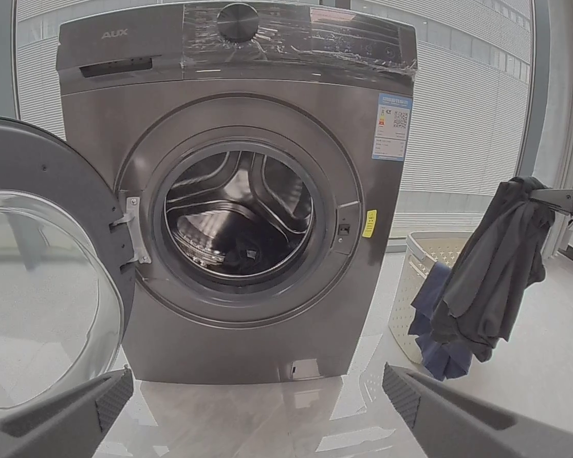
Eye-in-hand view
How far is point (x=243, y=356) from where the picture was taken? About 58.4 centimetres.
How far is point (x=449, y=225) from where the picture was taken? About 156.7 centimetres.
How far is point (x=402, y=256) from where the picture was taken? About 140.1 centimetres.
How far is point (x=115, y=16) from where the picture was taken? About 27.9 centimetres.
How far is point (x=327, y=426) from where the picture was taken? About 55.5 centimetres.
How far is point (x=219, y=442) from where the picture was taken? About 49.0 centimetres.
